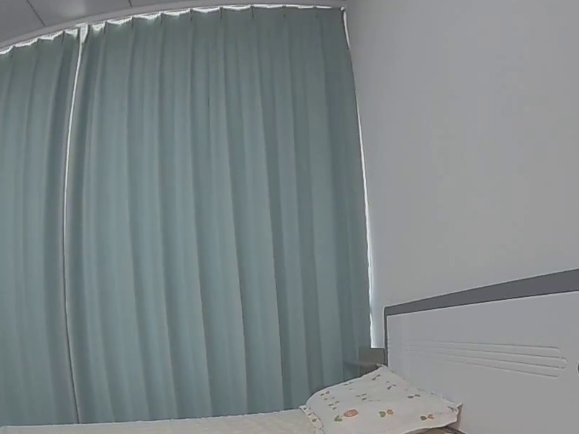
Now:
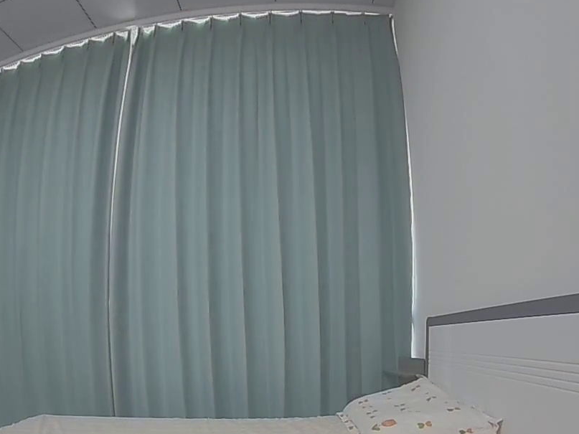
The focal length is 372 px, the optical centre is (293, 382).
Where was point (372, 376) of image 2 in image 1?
[332, 368]
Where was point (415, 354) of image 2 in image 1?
[374, 344]
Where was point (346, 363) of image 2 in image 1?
[307, 356]
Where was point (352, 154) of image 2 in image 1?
[305, 148]
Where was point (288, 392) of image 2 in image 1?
[250, 388]
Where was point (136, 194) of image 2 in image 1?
[88, 195]
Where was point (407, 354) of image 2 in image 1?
[367, 344]
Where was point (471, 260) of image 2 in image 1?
[425, 248]
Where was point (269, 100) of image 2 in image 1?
[221, 96]
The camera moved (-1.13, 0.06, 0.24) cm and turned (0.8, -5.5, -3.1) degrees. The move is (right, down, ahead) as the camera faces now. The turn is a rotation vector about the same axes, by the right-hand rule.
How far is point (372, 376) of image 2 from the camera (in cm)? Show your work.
Match in image 1: (332, 368)
Lens distortion: small
With the camera's turn undone = (332, 368) rotated by (-0.8, 5.5, 3.1) degrees = (369, 376)
Disparity in x = 369 - 372 = -3 px, too small to triangulate
Depth by eye ≈ 206.0 cm
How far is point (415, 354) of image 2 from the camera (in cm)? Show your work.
Match in image 1: (374, 344)
Lens distortion: small
With the camera's turn undone = (374, 344) rotated by (-0.8, 5.5, 3.1) degrees = (414, 354)
Disparity in x = 414 - 415 = -1 px, too small to triangulate
Depth by eye ≈ 197.8 cm
